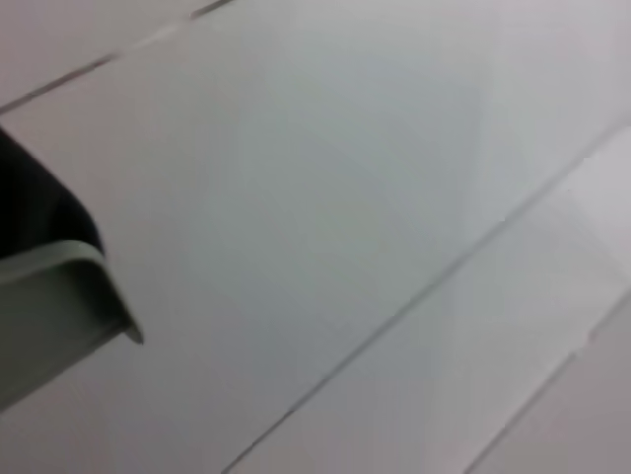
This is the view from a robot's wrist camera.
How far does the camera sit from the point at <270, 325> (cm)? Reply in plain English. Estimated at 58.1 cm.
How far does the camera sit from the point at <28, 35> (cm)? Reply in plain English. Estimated at 40.7 cm.
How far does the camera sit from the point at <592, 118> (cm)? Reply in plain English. Estimated at 80.9 cm.
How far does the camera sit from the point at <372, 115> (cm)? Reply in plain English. Estimated at 58.8 cm.
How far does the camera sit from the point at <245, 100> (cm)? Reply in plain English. Estimated at 50.5 cm.
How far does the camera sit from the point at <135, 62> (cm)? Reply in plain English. Estimated at 44.8 cm.
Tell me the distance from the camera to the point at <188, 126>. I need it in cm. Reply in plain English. About 48.2 cm.
